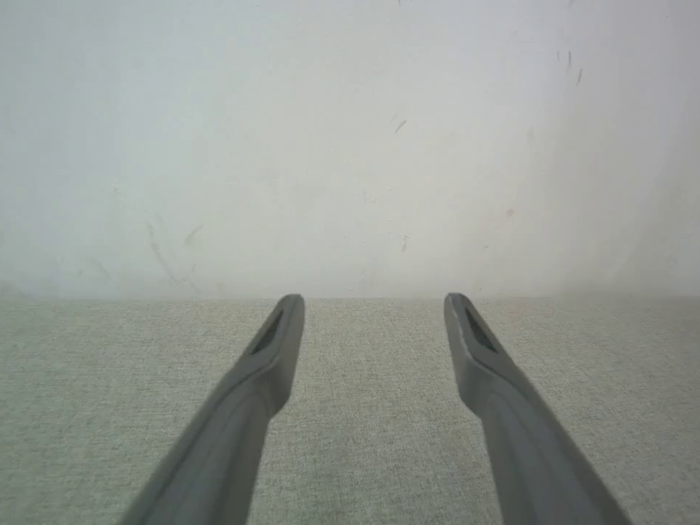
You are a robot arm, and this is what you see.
1. Checking: how far is the white wall located at <361, 146> from my camera right now?
359 mm.
2. Estimate depth: point <275, 394>.
It's roughly 82 mm from the lens.
3. Under 600 mm from the camera, point <635, 36>? Reply YES or NO.
YES.
4. Given point <418, 343> and point <187, 440>, return the one farther from the camera.
Point <418, 343> is farther.
